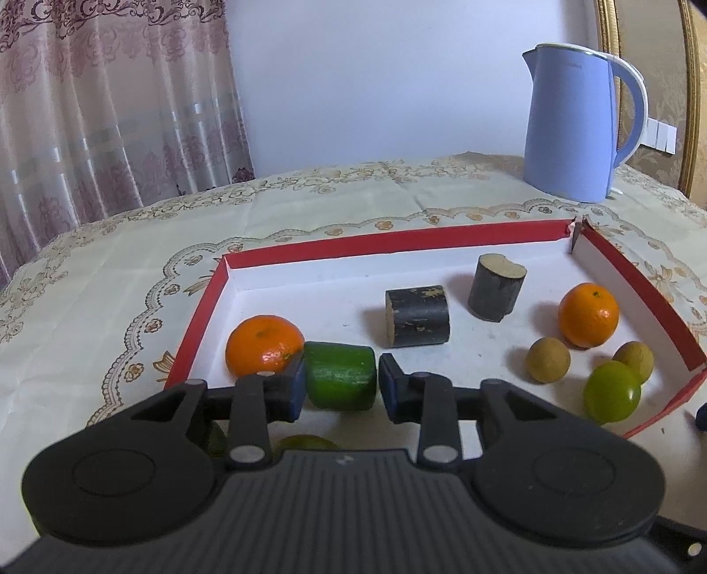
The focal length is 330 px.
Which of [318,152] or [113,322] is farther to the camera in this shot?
[318,152]

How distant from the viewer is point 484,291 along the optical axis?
0.202 metres

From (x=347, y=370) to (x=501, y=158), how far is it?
1.850ft

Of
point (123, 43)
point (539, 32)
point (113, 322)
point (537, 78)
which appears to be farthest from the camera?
point (539, 32)

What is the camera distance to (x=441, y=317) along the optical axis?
6.94 inches

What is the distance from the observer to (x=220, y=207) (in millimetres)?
436

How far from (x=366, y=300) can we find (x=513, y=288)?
0.103 metres

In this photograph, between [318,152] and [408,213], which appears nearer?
[408,213]

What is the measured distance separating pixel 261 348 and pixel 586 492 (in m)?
0.152

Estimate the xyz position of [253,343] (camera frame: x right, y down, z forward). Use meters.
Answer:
(-0.048, 0.033, 0.164)

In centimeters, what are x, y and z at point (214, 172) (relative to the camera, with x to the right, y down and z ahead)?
(-47.9, -39.5, 109.9)

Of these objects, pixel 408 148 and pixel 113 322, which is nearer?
pixel 113 322

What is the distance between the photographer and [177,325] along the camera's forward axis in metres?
0.235

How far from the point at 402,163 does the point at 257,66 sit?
81.9cm

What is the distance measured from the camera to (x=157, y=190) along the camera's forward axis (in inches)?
32.39

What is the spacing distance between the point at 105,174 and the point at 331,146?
2.445ft

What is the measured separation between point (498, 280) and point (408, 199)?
0.228m

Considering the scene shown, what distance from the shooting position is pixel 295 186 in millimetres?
466

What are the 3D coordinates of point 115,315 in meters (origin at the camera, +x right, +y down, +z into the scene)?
(-0.214, 0.033, 0.250)

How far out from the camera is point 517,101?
830 millimetres

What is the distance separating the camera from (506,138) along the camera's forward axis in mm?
919

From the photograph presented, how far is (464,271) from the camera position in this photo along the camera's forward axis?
25.1 cm

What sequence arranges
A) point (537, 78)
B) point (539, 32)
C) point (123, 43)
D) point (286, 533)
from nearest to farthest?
point (286, 533) → point (537, 78) → point (123, 43) → point (539, 32)
